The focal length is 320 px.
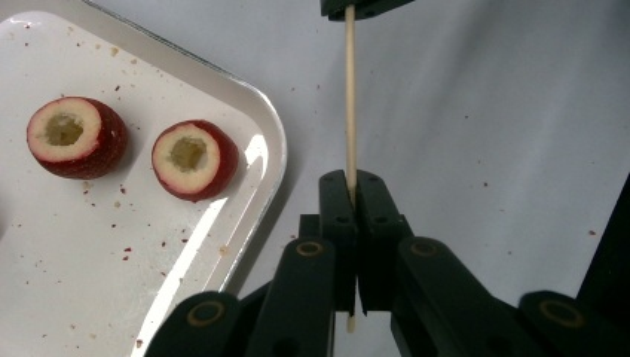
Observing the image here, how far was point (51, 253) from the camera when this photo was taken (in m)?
0.132

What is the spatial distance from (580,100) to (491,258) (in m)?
0.083

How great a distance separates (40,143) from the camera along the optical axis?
114 millimetres

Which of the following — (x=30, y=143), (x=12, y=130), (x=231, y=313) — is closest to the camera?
(x=231, y=313)

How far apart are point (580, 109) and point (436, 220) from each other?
0.277 feet

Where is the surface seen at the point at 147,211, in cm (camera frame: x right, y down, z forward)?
(-7.0, 1.4, 13.4)

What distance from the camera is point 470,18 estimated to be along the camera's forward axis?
0.147 meters

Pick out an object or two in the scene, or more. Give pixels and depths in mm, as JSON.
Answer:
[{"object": "small white tray", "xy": [260, 118], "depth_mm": 133}]

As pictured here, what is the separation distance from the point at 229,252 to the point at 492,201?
11.6cm

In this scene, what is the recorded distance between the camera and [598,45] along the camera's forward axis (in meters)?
0.148

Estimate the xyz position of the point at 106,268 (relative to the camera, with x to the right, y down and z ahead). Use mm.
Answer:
(-86, 37, 132)

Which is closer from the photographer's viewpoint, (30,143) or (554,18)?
(30,143)

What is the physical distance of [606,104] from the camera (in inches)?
5.74

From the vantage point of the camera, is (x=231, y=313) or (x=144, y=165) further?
(x=144, y=165)

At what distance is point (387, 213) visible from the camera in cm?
7.9

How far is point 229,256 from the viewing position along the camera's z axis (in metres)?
0.132

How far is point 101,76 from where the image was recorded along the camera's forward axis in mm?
138
